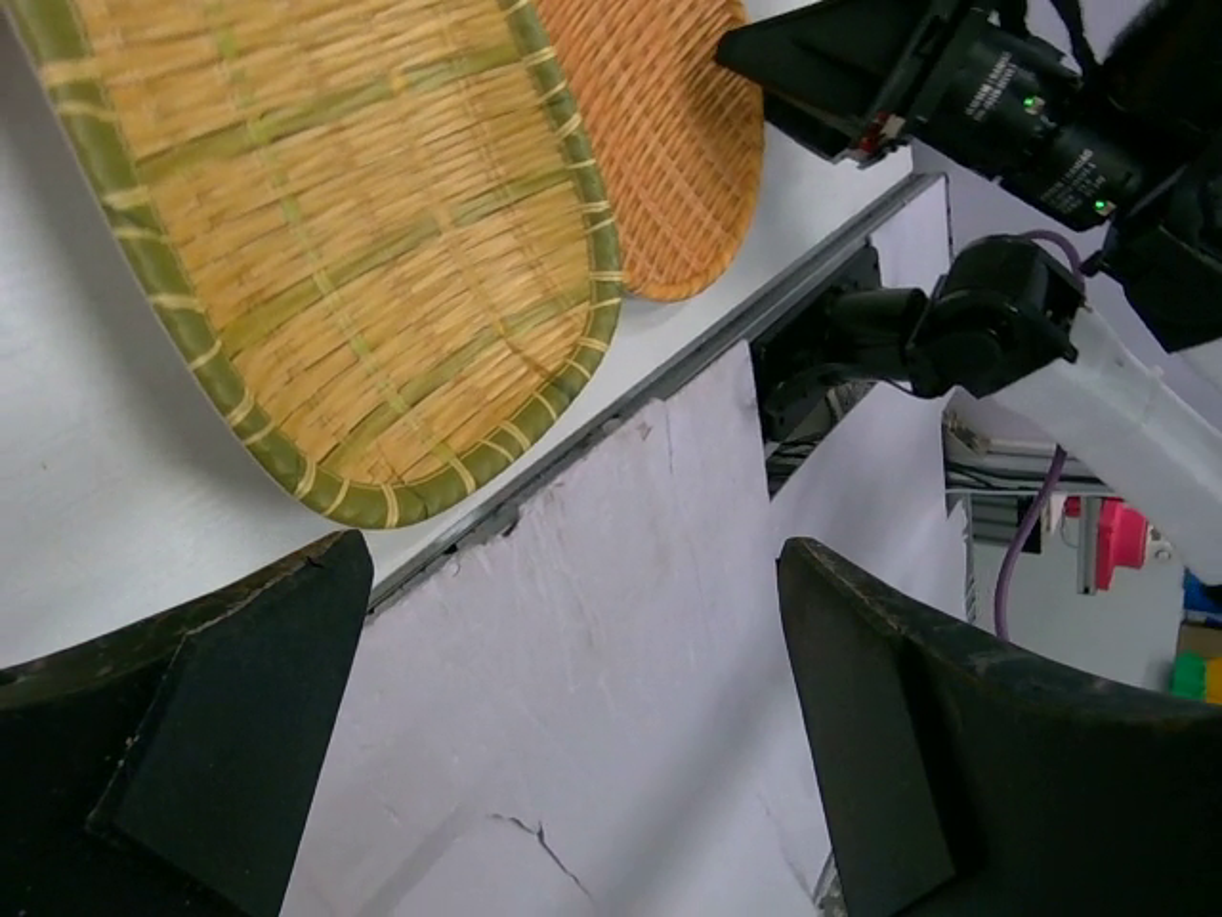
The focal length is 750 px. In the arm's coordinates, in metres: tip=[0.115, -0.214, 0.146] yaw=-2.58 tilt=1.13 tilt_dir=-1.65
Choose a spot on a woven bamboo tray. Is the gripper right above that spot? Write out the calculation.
Woven bamboo tray: pixel (350, 190)
Going straight down, the gripper lands at: (312, 510)
Error right in the picture ≈ 0.020 m
Error up in the picture ≈ 0.094 m
Picture right, in the arm's axes = (cos(yaw), sin(yaw)) = (cos(-2.58), sin(-2.58)) = (-0.846, -0.533)
Picture up, in the arm's axes = (-sin(yaw), cos(yaw)) = (0.533, -0.846)
Move = error right × picture right + error up × picture up = 0.020 × (-0.846, -0.533) + 0.094 × (0.533, -0.846) = (0.033, -0.090) m
New position = tip + move = (0.115, -0.214) + (0.033, -0.090) = (0.148, -0.304) m
Distance to move = √(0.033² + (-0.090)²) = 0.096 m
Lined up (within 0.02 m)? 0.096 ≥ 0.02, so no
